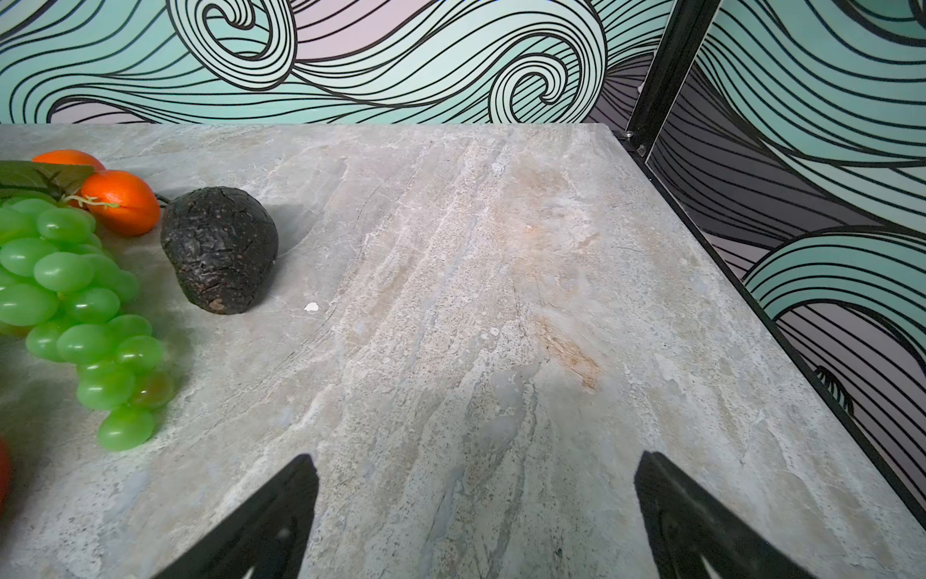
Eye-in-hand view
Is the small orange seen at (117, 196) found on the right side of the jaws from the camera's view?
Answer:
No
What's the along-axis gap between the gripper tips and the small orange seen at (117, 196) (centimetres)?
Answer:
16.4
